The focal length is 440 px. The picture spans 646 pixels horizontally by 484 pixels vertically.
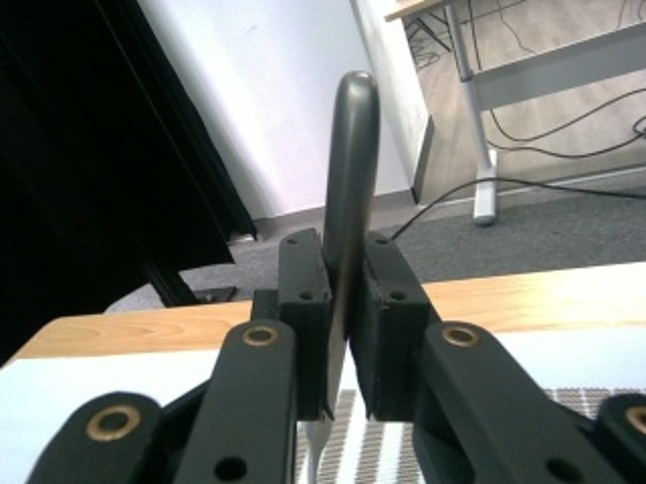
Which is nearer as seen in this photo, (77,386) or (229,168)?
(77,386)

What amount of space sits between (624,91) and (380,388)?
91.16 inches

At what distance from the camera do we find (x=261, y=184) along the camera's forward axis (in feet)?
6.474

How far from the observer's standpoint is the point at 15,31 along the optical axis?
1.182 meters

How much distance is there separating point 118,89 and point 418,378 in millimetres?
1418

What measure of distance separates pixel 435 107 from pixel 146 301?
1.963m

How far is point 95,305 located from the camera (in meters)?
1.524

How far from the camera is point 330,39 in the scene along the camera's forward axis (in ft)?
5.003

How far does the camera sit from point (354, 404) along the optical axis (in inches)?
11.13

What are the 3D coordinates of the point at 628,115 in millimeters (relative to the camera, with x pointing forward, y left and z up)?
(1740, -1166, 483)

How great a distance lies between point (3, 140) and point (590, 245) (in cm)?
174.6

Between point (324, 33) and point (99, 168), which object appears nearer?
point (99, 168)

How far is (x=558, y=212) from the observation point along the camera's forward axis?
1421 millimetres

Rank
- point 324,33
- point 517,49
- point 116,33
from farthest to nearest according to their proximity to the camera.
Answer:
point 517,49, point 324,33, point 116,33

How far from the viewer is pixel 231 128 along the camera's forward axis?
1.846 metres

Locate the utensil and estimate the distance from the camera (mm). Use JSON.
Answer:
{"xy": [350, 152], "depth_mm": 82}

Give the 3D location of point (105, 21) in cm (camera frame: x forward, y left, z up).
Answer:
(115.8, 59.4, 60.6)

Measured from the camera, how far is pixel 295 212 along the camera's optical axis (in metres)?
2.005
